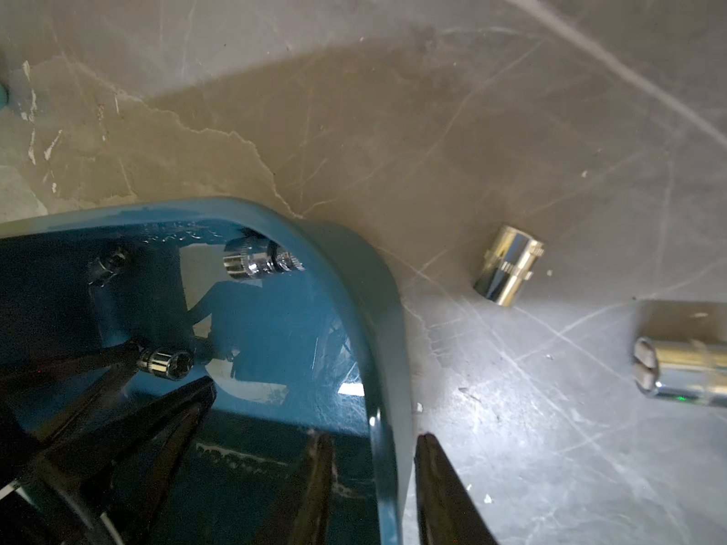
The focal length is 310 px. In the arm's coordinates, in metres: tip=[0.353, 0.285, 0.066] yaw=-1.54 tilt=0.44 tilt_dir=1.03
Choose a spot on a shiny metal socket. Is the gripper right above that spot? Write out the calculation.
Shiny metal socket: pixel (514, 252)
Spot straight below the gripper: (411, 360)
Offset right in the picture ≈ 0.038 m
Offset up in the picture ≈ 0.055 m
Picture right, in the arm's axes = (cos(yaw), sin(yaw)) = (cos(-1.54), sin(-1.54)) = (0.031, -1.000)
Picture up, in the arm's axes = (-sin(yaw), cos(yaw)) = (1.000, 0.031)
Move = offset right × picture right + offset up × picture up = 0.038 × (0.031, -1.000) + 0.055 × (1.000, 0.031) = (0.056, -0.036) m
New position = tip + move = (0.353, 0.285) + (0.056, -0.036) = (0.409, 0.249) m
Length of the move = √(0.056² + (-0.036)²) = 0.067 m
Lined up (within 0.02 m)? 0.067 ≥ 0.02, so no
